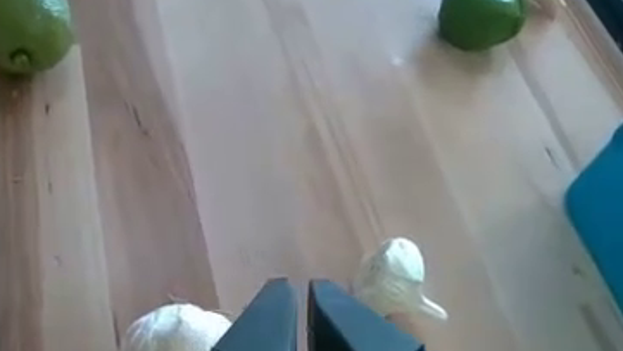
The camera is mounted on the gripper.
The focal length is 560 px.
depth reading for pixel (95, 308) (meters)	0.216
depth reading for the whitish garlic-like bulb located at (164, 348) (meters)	0.178
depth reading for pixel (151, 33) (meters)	0.301
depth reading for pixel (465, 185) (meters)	0.309
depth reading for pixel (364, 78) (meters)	0.330
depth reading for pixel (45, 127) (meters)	0.252
